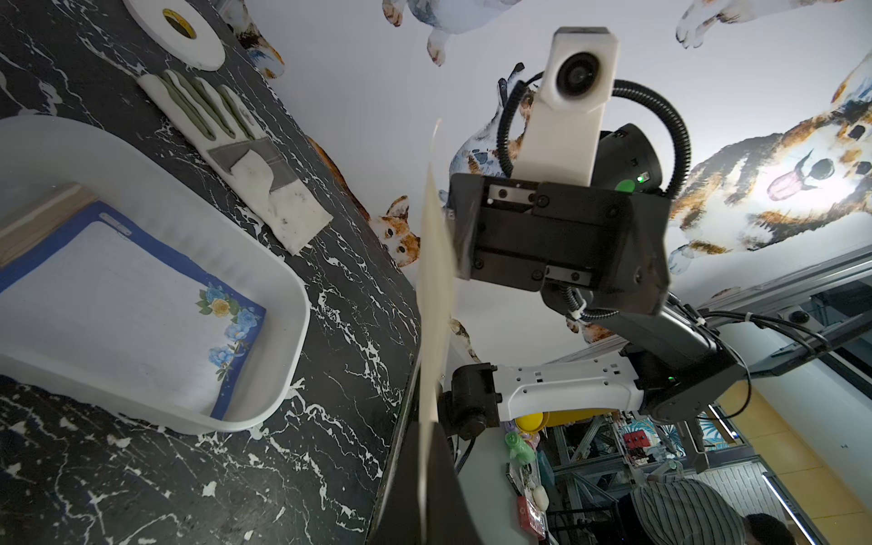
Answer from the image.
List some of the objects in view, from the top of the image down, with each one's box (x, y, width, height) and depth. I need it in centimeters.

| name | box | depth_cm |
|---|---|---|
| white tape roll | [124, 0, 101, 71] | 43.6 |
| white glove | [137, 70, 195, 185] | 42.1 |
| white plastic tray | [0, 116, 310, 318] | 31.9 |
| blue floral paper | [0, 202, 266, 217] | 30.1 |
| red box | [517, 496, 28, 44] | 67.4 |

